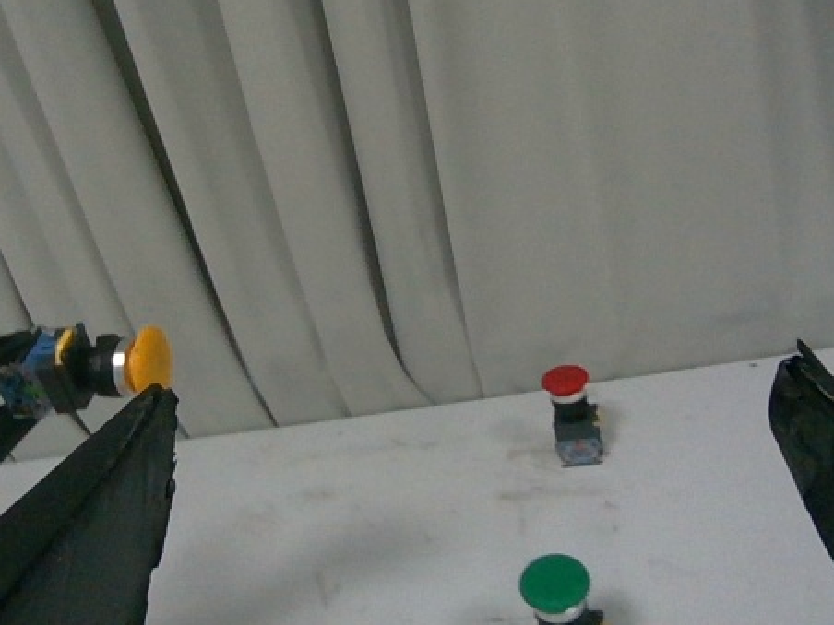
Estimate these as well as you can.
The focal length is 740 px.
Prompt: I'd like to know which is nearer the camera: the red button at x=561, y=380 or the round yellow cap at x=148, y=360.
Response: the round yellow cap

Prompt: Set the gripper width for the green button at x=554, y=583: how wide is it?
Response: 36 millimetres

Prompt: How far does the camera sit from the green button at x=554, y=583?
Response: 390 millimetres

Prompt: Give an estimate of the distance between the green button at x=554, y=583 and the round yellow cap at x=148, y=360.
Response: 243 millimetres

